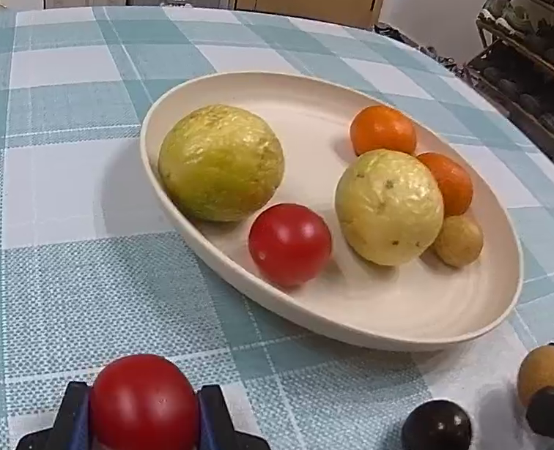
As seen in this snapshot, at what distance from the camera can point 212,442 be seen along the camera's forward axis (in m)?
0.083

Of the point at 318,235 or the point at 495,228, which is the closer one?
the point at 318,235

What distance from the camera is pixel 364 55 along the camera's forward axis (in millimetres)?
520

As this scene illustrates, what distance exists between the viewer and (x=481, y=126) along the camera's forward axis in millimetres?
473

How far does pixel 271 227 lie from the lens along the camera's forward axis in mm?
196

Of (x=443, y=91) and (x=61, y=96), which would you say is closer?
(x=61, y=96)

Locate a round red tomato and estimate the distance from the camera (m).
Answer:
(145, 411), 0.099 m

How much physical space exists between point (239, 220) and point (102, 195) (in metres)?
0.075

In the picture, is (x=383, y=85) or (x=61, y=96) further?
(x=383, y=85)

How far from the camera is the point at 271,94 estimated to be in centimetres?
31.6

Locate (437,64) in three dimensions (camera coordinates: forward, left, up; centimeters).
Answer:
(62.6, -25.5, 24.1)

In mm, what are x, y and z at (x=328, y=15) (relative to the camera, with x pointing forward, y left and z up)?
(2614, -396, 1302)

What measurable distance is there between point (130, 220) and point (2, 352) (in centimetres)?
9.6

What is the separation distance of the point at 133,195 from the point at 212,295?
0.077 meters

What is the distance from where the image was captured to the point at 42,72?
12.55 inches

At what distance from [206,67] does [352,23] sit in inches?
105.62

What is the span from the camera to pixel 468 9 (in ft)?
7.050

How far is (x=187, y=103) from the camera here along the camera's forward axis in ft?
0.895
